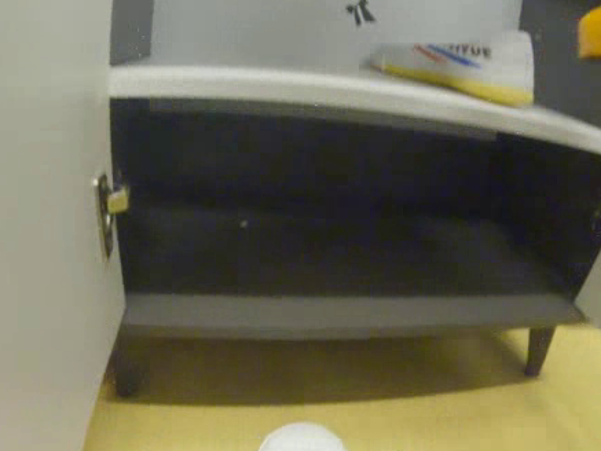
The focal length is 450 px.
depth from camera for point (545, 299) 411 millimeters.
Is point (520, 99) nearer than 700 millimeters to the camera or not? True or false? True.
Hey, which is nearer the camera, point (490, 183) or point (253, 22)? Point (253, 22).
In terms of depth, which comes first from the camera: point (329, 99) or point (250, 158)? Point (329, 99).
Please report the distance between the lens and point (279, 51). 480 millimeters.
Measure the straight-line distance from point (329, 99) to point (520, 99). 170 millimeters.
